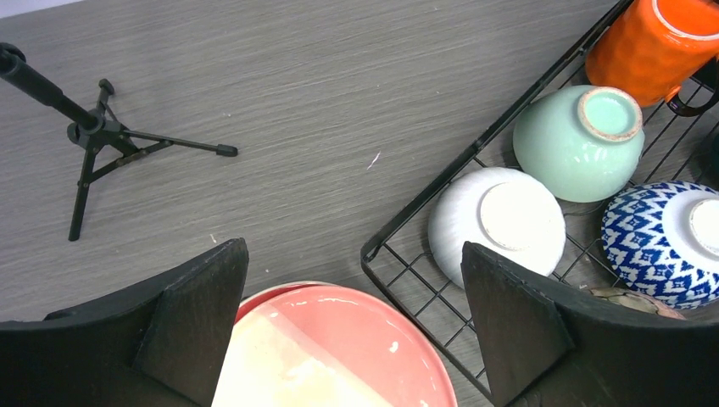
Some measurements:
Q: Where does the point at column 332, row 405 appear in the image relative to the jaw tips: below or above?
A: below
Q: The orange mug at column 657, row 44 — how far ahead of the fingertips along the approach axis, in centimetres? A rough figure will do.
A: 23
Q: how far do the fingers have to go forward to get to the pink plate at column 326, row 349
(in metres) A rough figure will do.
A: 0.02
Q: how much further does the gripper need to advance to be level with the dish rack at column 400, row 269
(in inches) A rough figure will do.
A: 4
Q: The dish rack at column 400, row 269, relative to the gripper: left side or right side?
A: right
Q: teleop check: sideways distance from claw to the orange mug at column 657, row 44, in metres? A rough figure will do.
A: right: 0.26
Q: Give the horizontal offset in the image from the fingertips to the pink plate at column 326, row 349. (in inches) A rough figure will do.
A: left: 1
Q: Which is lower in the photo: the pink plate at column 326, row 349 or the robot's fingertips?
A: the pink plate at column 326, row 349
